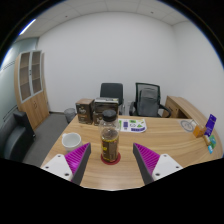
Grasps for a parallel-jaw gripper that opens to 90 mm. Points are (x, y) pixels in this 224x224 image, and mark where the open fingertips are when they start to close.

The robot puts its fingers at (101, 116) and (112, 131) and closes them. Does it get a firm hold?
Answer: Yes

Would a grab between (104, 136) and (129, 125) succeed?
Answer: No

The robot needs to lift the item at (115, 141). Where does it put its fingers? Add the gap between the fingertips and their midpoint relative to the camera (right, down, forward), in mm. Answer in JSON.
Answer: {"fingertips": [[96, 126], [118, 117]], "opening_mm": 80, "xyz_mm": [-13, 30, 255]}

